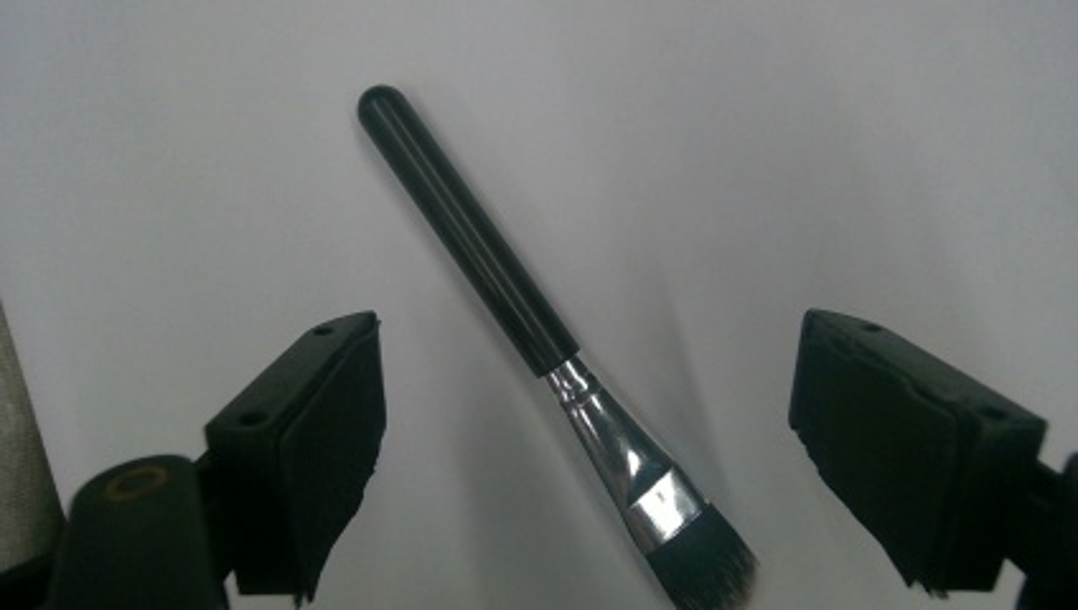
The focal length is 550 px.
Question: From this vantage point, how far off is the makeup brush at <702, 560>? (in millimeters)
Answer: Depth: 125 mm.

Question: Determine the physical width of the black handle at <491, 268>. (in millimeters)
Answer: Something like 12 mm.

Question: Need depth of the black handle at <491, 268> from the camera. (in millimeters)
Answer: 125 mm.

